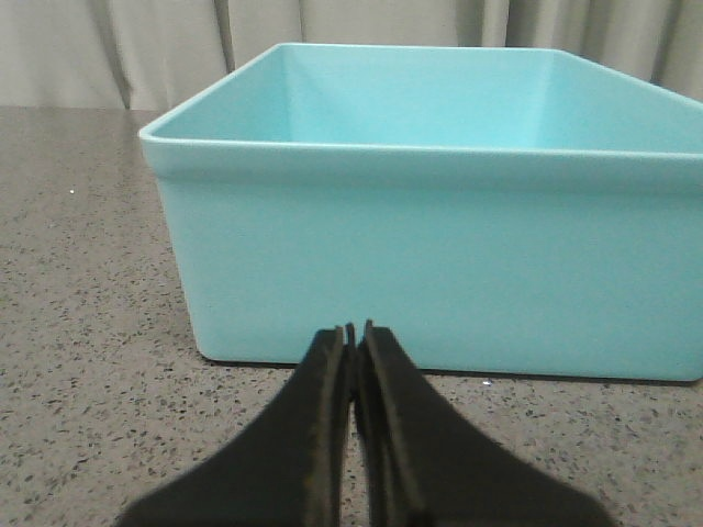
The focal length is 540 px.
Query: From this vantage point, how far off is the surface at x=347, y=187? Round it. Answer in a sentence.
Result: From the lens, the surface at x=347, y=187 is about 19 centimeters away.
Query: Which sits closer to the camera, the surface at x=628, y=181 or the surface at x=136, y=210, in this frame? Answer in a sentence.
Result: Comparing the surface at x=628, y=181 and the surface at x=136, y=210, the smaller distance from the camera belongs to the surface at x=628, y=181.
Query: Which one is closer to the lens, the surface at x=9, y=97 or the surface at x=18, y=251, in this image? Answer in a sentence.
Result: The surface at x=9, y=97 and the surface at x=18, y=251 differ in depth, and the closer of them is the surface at x=18, y=251.
Query: The surface at x=173, y=441 is how far from the camera? Round it. Answer in a sentence.
Result: The image puts the surface at x=173, y=441 at a depth of 20 centimeters.
